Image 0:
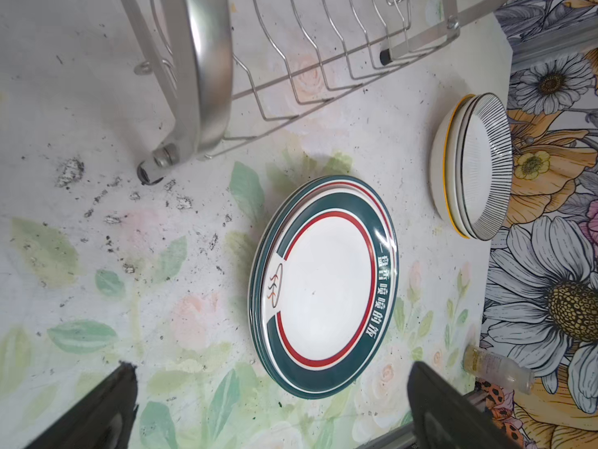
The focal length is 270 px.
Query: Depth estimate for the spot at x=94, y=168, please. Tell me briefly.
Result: Around 16.1 centimetres.
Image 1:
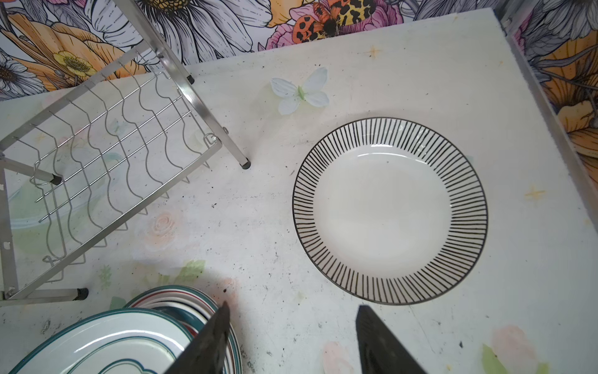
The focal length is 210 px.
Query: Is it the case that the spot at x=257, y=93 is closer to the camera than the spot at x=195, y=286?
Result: no
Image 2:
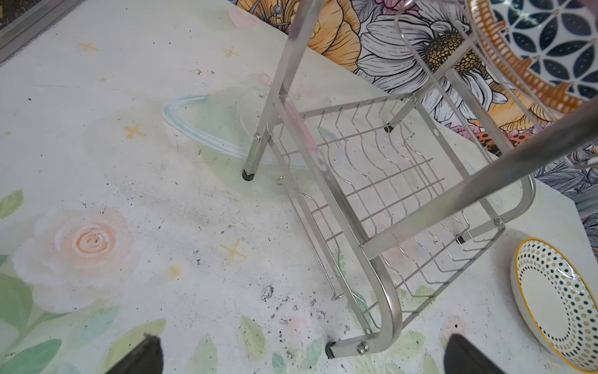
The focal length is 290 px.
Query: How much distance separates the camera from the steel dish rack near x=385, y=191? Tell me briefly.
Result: 48.2 centimetres, roughly.
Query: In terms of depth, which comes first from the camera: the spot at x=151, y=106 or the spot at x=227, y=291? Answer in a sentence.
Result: It's the spot at x=227, y=291.
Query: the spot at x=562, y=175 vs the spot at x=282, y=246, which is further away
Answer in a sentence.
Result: The spot at x=562, y=175 is the farther one.
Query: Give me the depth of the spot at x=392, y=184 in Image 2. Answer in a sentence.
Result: The spot at x=392, y=184 in Image 2 sits about 49.5 centimetres away.
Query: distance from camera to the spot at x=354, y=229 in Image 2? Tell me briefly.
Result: 22.7 centimetres or so.
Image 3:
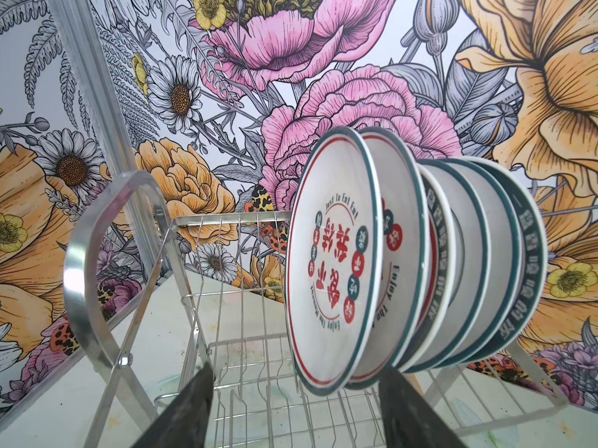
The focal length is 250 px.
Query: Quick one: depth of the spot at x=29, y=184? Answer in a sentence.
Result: It's roughly 43.2 centimetres from the lens.
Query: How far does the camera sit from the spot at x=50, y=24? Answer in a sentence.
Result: It's 42.8 centimetres away.
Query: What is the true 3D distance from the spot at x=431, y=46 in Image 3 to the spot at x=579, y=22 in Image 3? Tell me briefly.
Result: Roughly 13.9 centimetres.
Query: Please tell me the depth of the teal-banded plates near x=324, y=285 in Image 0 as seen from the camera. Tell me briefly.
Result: 28.1 centimetres, roughly.
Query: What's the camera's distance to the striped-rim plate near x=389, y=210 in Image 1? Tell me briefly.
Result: 26.0 centimetres or so.
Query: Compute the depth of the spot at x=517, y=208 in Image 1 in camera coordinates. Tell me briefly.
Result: Roughly 25.8 centimetres.
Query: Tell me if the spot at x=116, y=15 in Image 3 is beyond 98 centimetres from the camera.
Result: no
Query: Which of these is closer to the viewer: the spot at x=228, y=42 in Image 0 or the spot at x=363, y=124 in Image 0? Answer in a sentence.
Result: The spot at x=228, y=42 in Image 0 is the nearer one.
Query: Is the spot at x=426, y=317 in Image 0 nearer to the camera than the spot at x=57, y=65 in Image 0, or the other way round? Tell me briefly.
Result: The spot at x=57, y=65 in Image 0.
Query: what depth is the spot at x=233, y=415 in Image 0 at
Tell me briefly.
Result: 23.6 centimetres, roughly.
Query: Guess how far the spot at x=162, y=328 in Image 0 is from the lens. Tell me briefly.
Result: 19.3 centimetres from the camera.
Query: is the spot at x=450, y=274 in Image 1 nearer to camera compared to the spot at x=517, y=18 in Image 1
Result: yes
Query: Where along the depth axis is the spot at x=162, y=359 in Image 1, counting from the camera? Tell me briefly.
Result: Close to 24.7 centimetres.
